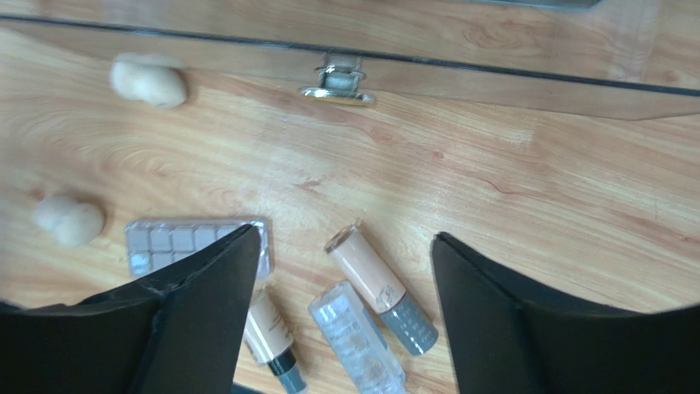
> In a horizontally flipped copy of this photo, which side would the gridded palette be on compared with the tan tube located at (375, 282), right or left?
[a] right
[b] left
[a] right
> Which word, right or left, makes 'the gridded palette is not to the ___ of the gripper' false from the camera's view?
[a] right
[b] left
[b] left
